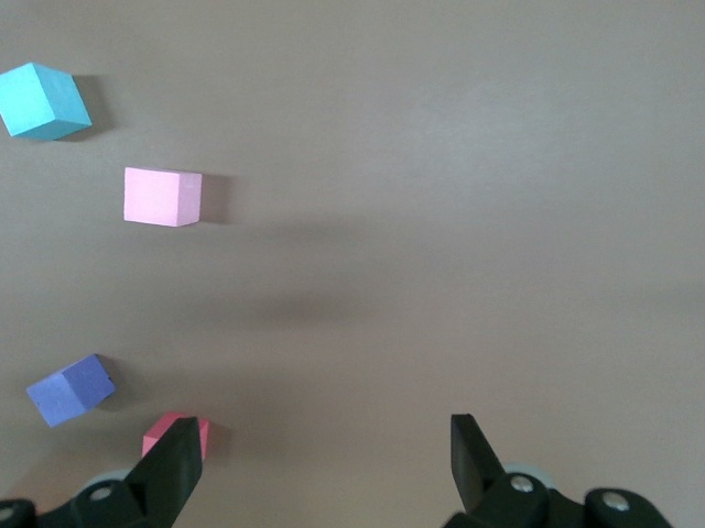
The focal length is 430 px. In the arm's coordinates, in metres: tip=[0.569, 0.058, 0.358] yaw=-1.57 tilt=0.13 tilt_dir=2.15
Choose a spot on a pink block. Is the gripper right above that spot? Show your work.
Pink block: at (160, 197)
Spot straight below the gripper: (375, 259)
Gap right in the image ≈ -0.229 m
Gap up in the image ≈ 0.079 m
Image right, in the arm's axes = (cos(yaw), sin(yaw)) = (cos(-1.57), sin(-1.57)) = (0.001, -1.000)
Image up, in the arm's axes = (-sin(yaw), cos(yaw)) = (1.000, 0.001)
Move = gap right × image right + gap up × image up = -0.229 × (0.001, -1.000) + 0.079 × (1.000, 0.001) = (0.079, 0.229) m
Goal = tip + move = (0.569, 0.058) + (0.079, 0.229) = (0.648, 0.287) m
Length of the move = √(0.079² + 0.229²) = 0.242 m
Lined up (within 0.02 m)? 0.242 ≥ 0.02, so no
